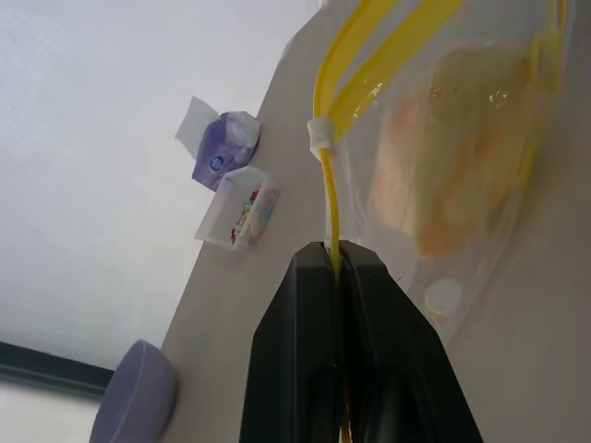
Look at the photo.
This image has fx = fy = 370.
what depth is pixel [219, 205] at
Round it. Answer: 0.52m
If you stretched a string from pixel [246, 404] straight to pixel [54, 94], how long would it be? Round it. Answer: 0.80m
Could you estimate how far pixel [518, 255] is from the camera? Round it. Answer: 0.15m
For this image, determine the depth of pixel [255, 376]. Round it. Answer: 0.06m
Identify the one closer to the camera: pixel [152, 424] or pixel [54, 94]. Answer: Pixel [152, 424]
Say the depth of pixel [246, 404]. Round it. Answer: 0.06m
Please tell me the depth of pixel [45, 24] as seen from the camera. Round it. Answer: 0.66m
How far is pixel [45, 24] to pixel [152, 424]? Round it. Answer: 0.71m
